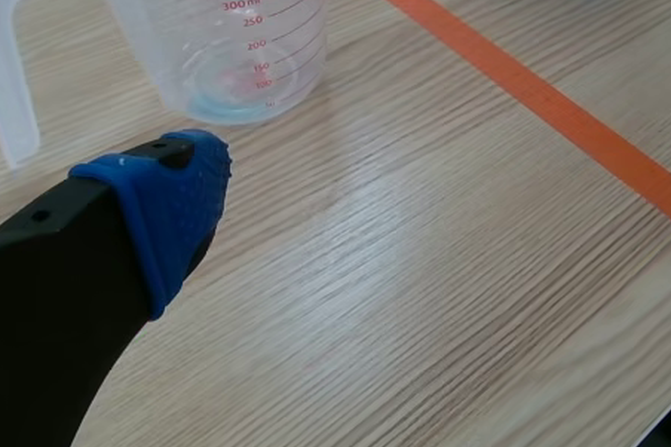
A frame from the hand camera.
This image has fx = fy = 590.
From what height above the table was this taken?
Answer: Approximately 17.6 cm.
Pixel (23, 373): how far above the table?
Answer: Approximately 10.7 cm.
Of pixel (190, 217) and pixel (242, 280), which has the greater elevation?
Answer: Pixel (190, 217).
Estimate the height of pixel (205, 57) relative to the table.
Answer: Approximately 4.3 cm.
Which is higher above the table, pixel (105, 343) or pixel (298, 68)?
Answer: Pixel (105, 343).
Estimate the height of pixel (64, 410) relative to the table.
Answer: Approximately 9.6 cm.
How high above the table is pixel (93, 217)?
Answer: Approximately 11.0 cm.
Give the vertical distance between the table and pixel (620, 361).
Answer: Approximately 0.0 cm.
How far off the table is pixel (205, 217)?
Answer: Approximately 8.9 cm.
